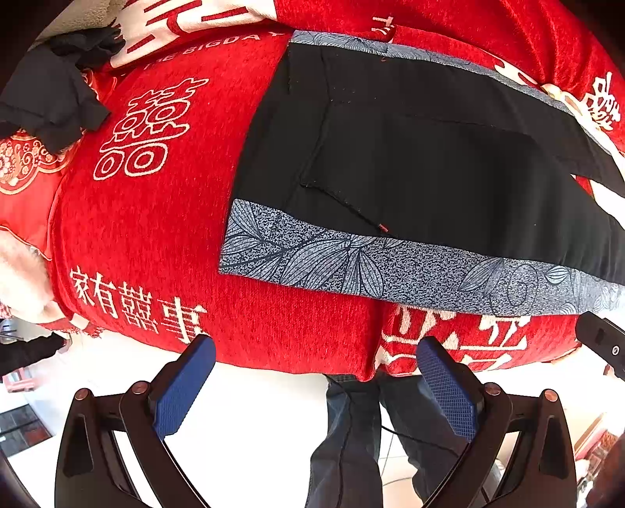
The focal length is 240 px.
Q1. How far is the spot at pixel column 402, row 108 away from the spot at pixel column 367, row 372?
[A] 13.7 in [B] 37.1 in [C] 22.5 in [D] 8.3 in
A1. A

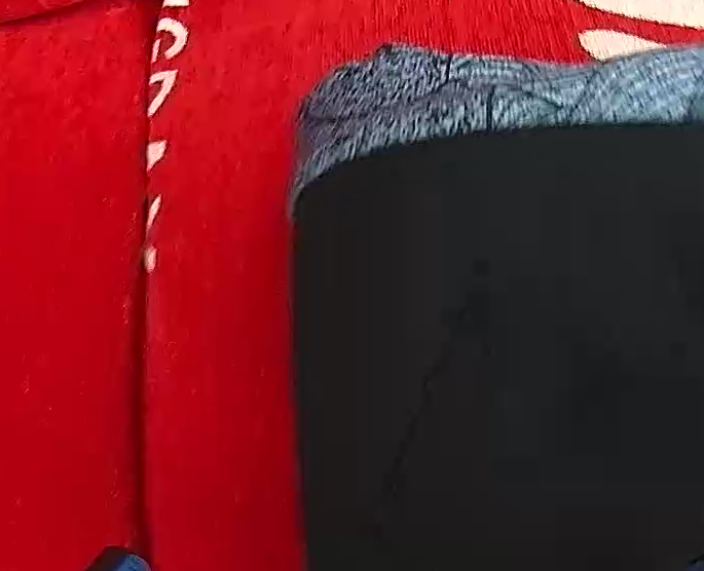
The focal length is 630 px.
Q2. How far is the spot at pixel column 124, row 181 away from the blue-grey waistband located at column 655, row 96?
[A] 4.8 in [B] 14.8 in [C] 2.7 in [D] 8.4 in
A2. D

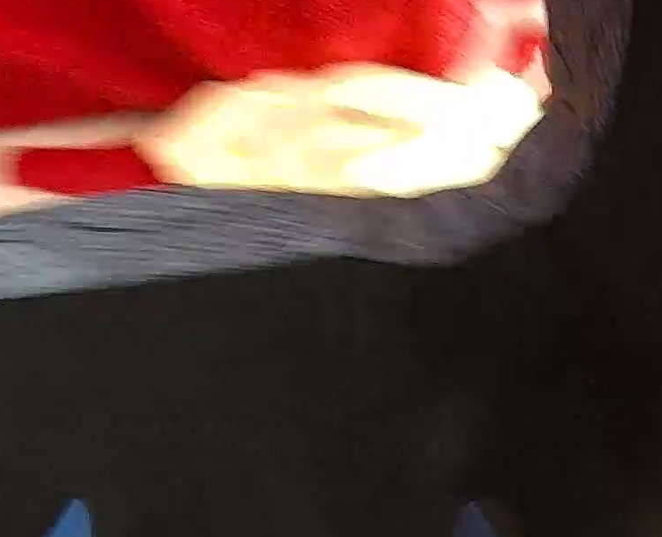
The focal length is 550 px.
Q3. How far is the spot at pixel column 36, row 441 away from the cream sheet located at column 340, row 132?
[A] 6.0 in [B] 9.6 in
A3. A

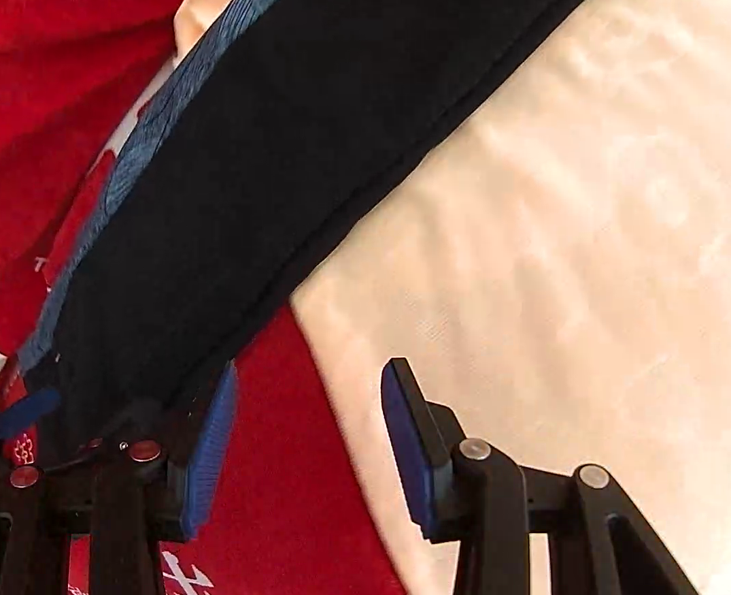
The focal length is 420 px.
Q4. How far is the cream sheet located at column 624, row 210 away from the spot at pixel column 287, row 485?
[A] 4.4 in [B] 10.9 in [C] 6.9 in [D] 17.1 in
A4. C

